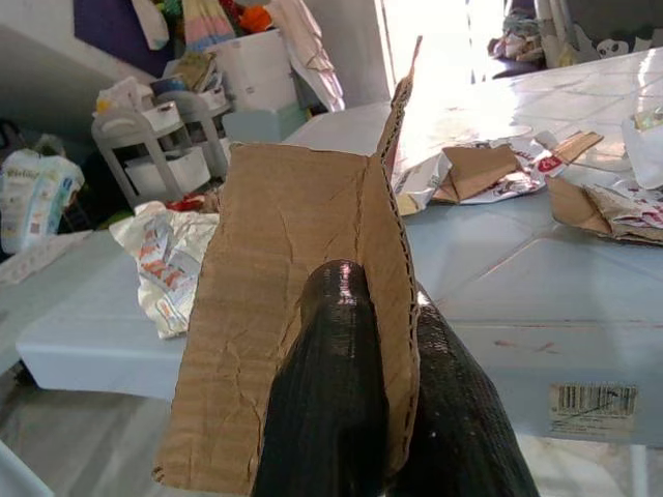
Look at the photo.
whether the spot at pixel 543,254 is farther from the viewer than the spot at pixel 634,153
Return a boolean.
false
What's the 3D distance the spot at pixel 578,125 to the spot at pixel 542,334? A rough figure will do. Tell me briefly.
approx 37 centimeters
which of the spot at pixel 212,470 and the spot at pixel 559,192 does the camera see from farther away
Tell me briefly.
Farther: the spot at pixel 559,192
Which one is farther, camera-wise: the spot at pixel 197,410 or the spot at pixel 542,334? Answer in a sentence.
The spot at pixel 542,334 is deeper.
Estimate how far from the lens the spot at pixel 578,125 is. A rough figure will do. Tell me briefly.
48 centimeters.
